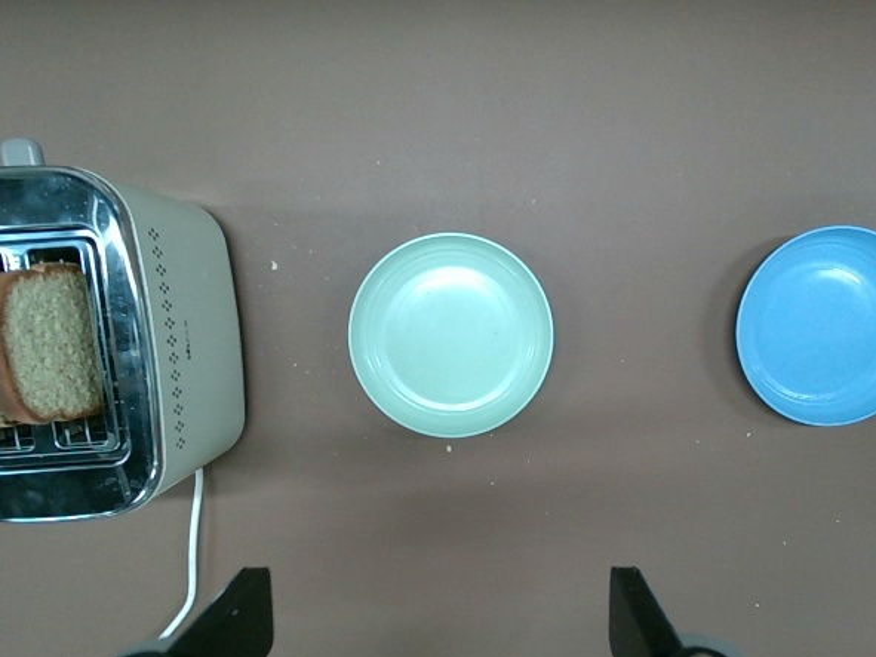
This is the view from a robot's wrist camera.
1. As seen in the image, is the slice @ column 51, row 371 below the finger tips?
No
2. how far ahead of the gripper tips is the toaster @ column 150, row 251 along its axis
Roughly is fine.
258mm
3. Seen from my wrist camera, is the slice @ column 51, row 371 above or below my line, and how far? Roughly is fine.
Up: 37mm
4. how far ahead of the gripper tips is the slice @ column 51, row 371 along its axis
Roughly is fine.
217mm
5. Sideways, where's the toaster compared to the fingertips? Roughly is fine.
Left: 227mm
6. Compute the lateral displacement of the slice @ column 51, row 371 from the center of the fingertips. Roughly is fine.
Left: 274mm
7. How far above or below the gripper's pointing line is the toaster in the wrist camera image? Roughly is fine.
Up: 120mm
